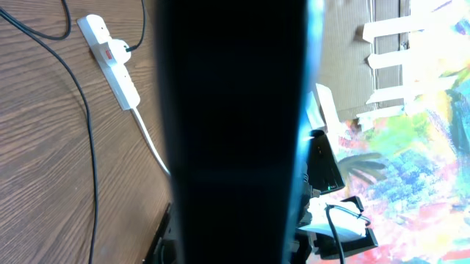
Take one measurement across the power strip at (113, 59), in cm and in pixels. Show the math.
Actual size ~ 7.0 cm
Endpoints: (100, 67), (129, 52)
Apparent size = sqrt((129 - 100)**2 + (67 - 52)**2) = 33 px
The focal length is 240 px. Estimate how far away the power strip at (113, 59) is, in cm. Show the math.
Depth = focal length * actual size / apparent size = 240 * 7.0 / 33 = 50.9 cm
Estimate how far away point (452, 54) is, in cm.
84.8
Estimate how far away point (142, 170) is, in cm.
56.9
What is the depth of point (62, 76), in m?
0.403
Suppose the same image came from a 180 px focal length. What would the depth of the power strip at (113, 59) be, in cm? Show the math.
Depth = focal length * actual size / apparent size = 180 * 7.0 / 33 = 38.2 cm
